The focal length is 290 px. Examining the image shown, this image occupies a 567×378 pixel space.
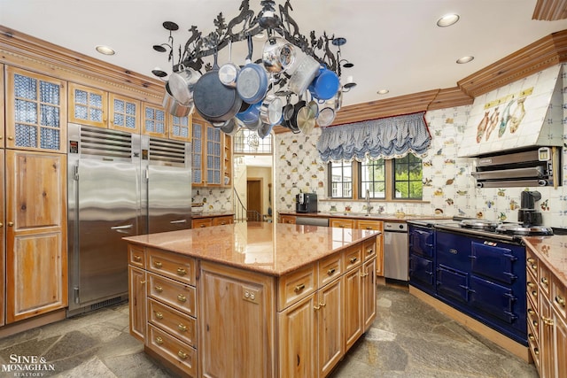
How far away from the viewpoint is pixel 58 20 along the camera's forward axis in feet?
7.41

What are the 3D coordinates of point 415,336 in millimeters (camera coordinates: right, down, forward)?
(1153, 1296, 2518)

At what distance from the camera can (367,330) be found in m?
2.50

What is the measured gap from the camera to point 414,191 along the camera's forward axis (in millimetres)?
4352

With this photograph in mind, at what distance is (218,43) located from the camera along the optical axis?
5.90 ft

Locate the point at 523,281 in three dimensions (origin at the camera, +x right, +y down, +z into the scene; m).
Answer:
(1.85, 0.71, 2.22)

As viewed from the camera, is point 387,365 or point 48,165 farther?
point 48,165

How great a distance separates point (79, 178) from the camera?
2859mm

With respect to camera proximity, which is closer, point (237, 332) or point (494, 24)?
point (237, 332)

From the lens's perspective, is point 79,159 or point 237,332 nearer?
point 237,332

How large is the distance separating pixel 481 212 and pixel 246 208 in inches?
264

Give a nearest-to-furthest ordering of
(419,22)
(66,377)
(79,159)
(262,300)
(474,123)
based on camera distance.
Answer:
(262,300) → (66,377) → (419,22) → (79,159) → (474,123)

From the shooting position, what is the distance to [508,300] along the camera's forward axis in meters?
2.31

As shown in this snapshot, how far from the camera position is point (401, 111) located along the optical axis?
428 cm

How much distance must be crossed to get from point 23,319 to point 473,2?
14.7ft

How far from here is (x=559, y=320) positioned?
54.1 inches

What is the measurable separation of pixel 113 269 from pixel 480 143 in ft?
14.1

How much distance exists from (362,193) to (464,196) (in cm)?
148

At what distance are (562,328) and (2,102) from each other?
4.08 metres

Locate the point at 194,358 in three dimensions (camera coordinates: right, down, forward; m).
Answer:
(-0.55, 1.04, 1.76)

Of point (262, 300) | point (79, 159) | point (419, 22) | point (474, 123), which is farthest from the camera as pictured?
point (474, 123)

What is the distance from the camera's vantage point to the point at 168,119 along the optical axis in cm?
366

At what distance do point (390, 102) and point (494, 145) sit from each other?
1.62m
